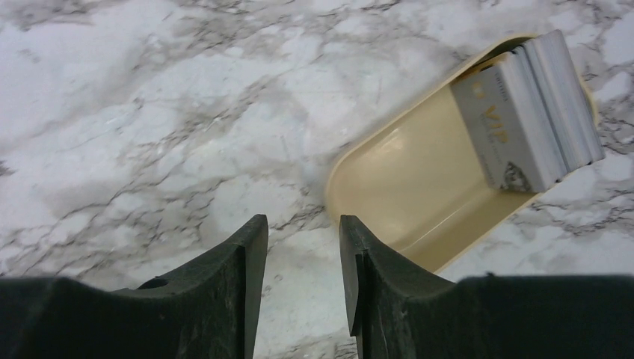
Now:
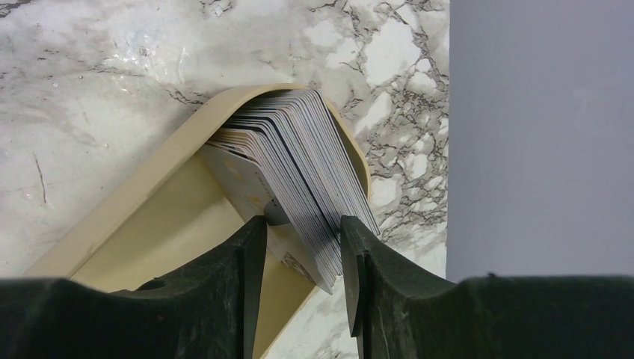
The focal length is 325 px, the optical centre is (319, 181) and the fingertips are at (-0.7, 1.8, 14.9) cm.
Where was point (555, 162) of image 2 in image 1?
out of view
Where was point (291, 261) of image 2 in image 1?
[511, 173]
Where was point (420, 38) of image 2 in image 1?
out of view
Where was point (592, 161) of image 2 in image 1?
out of view
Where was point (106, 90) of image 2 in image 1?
[419, 47]
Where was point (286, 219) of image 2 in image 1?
[515, 114]
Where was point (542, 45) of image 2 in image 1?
out of view
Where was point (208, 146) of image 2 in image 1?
[462, 80]
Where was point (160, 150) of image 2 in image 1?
[435, 84]
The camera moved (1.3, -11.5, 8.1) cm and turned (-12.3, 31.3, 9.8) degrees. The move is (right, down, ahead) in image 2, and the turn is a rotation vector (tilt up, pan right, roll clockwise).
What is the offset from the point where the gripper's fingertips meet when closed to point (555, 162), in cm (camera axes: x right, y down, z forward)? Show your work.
In image 1: out of view, so can't triangulate
Depth by eye ≈ 26.1 cm
Right of the camera ≈ 19.2 cm
Down from the camera ≈ -1.6 cm
Offset = (right, down, depth) − fingertips = (19.2, -1.6, 26.1) − (-0.7, 1.8, 14.9) = (19.9, -3.4, 11.2) cm
If I closed now, would that point be between the fingertips? no
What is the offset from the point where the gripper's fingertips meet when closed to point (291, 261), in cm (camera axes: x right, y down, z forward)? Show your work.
In image 1: (511, 173)
Lens distortion: small
Corrected for the turn = (511, 173) rotated by (12.3, -31.3, -9.8) degrees = (308, 91)
Disparity in y = 91 − 261 = -170 px
Pixels from centre = 91 − 181 = -90 px
Depth = (focal length × move down − pixels from centre × move ahead) ÷ disparity = (325 × (-11.5) − (-90) × 8.1) ÷ (-170) = (-3737.5 − (-729)) ÷ (-170) = -3008.5 ÷ (-170) = 17.7 cm
Right of the camera = (x − centre x) × depth ÷ focal length = (291 − 319) × 17.7 ÷ 325 = -1.5 cm
Down from the camera = (y − centre y) × depth ÷ focal length = (261 − 181) × 17.7 ÷ 325 = 4.4 cm
Offset = (right, down, depth) − fingertips = (-1.5, 4.4, 17.7) − (-0.7, 1.8, 14.9) = (-0.8, 2.6, 2.8) cm
If I closed now, would that point be between the fingertips? no
